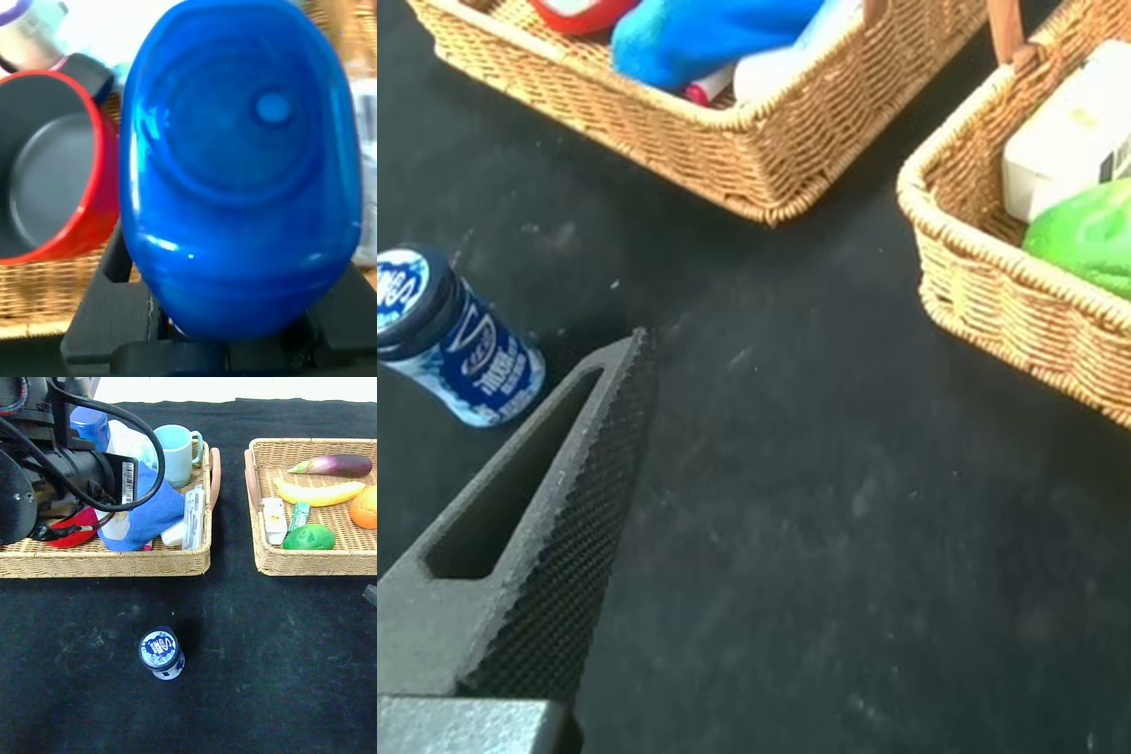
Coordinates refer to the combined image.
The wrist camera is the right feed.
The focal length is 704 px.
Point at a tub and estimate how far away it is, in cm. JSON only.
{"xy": [443, 342], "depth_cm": 29.3}
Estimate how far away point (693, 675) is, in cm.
25.9
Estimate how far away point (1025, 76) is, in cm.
29.5
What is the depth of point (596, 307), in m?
0.36
